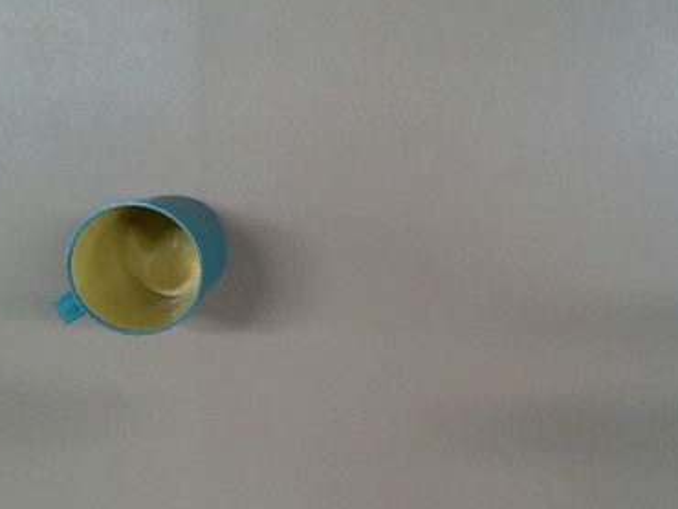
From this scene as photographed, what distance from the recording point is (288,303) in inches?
20.62

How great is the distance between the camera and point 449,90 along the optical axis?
0.500 m

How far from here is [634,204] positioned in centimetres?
50.5

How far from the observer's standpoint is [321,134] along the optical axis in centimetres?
50.7

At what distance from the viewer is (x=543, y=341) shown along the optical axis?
520mm

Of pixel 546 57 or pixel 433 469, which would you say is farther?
pixel 433 469

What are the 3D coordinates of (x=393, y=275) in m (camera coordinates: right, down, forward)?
(0.040, 0.016, 0.518)

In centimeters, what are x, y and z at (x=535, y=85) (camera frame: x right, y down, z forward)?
(13.7, -11.7, 49.7)

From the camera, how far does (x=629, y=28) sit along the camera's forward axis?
0.490 m

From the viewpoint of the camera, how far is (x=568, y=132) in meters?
0.501

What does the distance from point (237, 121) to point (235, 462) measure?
0.256m

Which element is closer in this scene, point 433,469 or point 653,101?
point 653,101

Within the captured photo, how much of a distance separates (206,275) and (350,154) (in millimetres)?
133

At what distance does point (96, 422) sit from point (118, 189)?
179 millimetres

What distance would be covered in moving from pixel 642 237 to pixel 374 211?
0.637ft

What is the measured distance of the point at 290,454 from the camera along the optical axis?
21.21 inches

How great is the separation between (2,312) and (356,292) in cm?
26.5

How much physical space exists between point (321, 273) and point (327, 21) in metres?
0.175

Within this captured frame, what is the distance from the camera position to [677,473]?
0.529 m

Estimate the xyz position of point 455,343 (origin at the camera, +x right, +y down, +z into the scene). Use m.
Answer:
(0.087, 0.066, 0.523)

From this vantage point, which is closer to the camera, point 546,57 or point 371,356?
point 546,57
